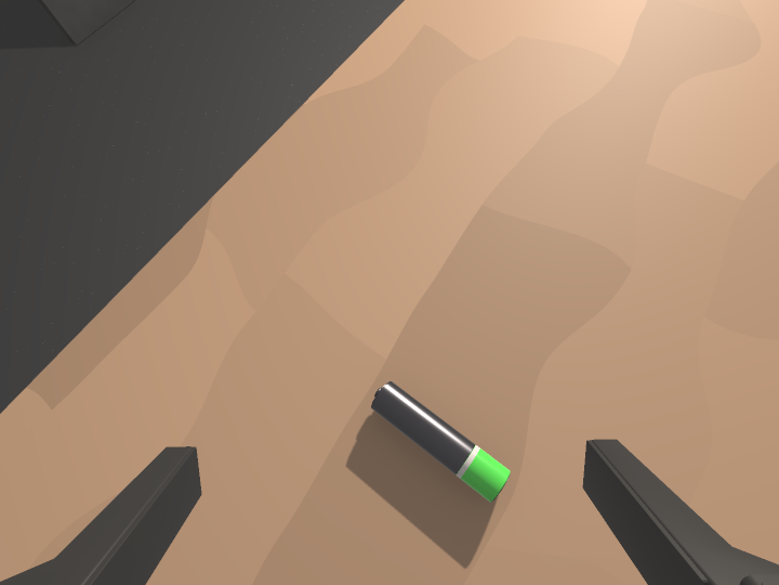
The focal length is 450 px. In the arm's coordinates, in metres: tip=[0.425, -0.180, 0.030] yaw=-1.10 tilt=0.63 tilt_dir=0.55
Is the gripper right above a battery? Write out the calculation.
Battery: pixel (440, 441)
Going straight down, the gripper lands at: (401, 475)
Error right in the picture ≈ 0.012 m
Error up in the picture ≈ 0.008 m
Picture right, in the arm's axes = (cos(yaw), sin(yaw)) = (cos(-1.10), sin(-1.10)) = (0.454, -0.891)
Picture up, in the arm's axes = (-sin(yaw), cos(yaw)) = (0.891, 0.454)
Move = error right · picture right + error up · picture up = 0.012 · (0.454, -0.891) + 0.008 · (0.891, 0.454) = (0.013, -0.007) m
Target = tip + move = (0.425, -0.180) + (0.013, -0.007) = (0.438, -0.187) m
Distance to move = √(0.013² + (-0.007)²) = 0.015 m
Lined up (within 0.02 m)? 0.015 < 0.02, so yes
